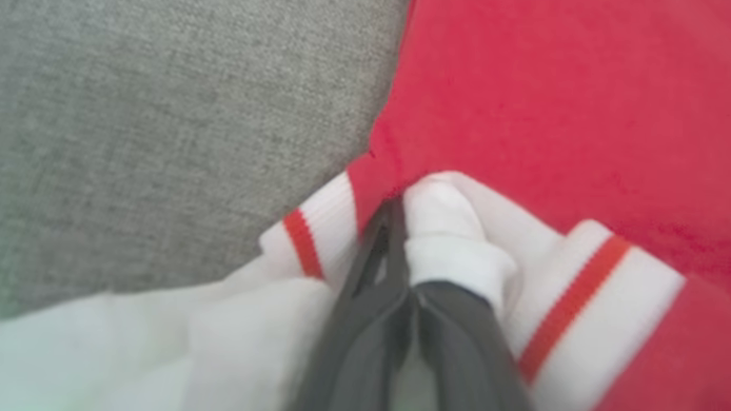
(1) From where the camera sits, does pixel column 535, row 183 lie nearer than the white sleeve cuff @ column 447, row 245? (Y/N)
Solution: N.
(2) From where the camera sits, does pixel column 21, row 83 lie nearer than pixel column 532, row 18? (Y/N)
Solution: Y.
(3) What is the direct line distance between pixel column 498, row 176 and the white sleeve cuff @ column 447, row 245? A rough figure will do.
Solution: 1 in.
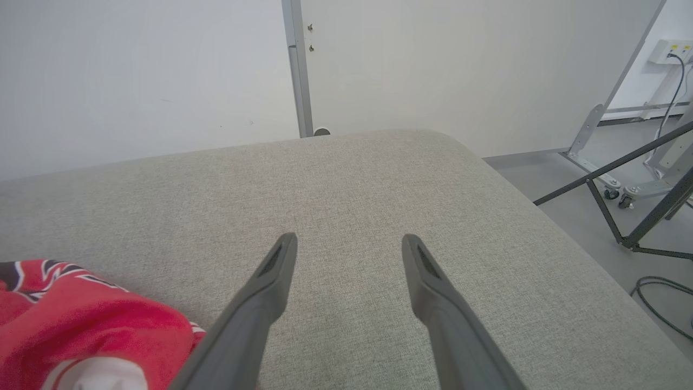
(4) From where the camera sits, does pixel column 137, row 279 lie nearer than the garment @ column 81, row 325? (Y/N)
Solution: N.
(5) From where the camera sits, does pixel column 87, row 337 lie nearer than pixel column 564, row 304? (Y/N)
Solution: Y.
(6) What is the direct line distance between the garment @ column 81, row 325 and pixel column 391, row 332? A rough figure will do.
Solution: 7 in.
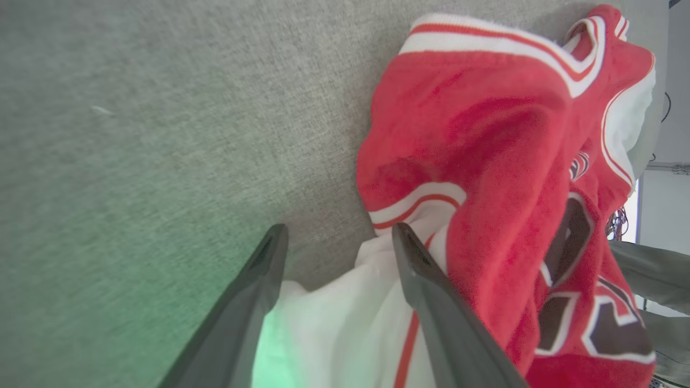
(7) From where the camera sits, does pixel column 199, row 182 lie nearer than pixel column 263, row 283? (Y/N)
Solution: N.
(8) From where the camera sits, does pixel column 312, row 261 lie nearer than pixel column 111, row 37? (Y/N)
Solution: N.
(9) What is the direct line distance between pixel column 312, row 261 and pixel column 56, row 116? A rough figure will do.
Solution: 4 in.
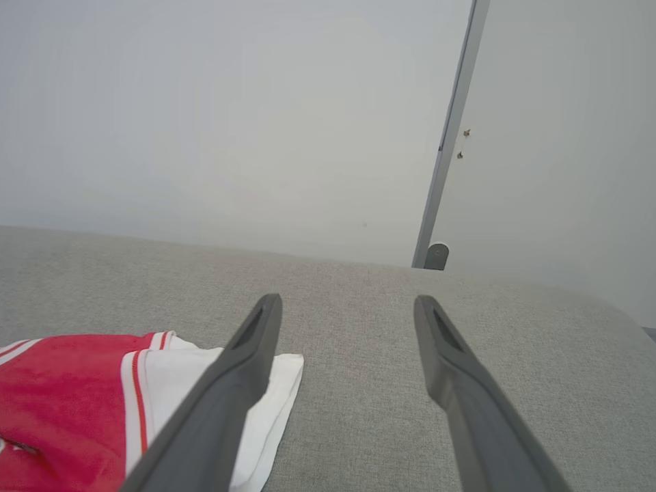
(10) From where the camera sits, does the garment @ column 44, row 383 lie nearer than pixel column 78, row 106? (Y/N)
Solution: Y.
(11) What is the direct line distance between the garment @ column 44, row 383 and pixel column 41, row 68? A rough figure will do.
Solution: 20 in.
